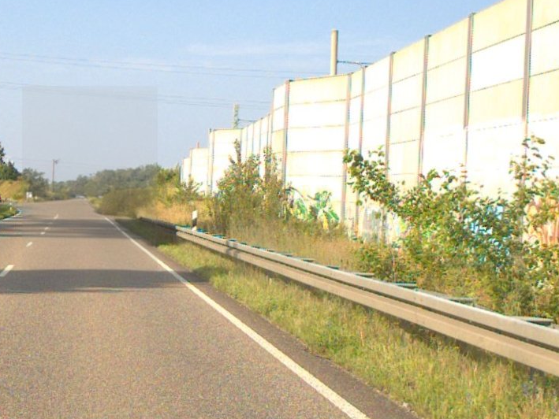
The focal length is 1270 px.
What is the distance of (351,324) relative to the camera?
14.1m

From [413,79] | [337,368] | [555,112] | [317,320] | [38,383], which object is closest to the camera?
[38,383]

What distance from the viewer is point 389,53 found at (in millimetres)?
45152

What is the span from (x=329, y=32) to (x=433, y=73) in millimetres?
20353

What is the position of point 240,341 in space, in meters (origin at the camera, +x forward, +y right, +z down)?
(13.99, -0.44, 1.38)

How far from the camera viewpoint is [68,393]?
10.0 m

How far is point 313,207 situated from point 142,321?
39379 millimetres

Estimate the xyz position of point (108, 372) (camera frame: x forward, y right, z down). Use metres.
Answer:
(11.33, -1.53, 1.39)

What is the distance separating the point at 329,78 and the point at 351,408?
149ft

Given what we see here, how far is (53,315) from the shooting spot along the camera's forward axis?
1667 centimetres

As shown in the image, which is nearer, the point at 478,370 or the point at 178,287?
the point at 478,370

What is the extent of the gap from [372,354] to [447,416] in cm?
330

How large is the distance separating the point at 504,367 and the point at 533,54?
20.7 m

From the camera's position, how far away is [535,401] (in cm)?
877

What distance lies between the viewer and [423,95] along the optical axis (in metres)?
40.2

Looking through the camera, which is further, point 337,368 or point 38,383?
point 337,368

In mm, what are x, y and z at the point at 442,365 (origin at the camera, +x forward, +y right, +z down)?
(10970, 1350, 1248)

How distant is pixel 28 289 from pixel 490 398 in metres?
13.2

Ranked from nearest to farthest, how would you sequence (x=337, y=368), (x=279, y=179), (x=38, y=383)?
(x=38, y=383), (x=337, y=368), (x=279, y=179)

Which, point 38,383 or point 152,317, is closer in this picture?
point 38,383

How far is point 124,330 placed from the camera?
48.7ft

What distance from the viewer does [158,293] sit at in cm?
2116

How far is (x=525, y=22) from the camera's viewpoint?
30609 mm
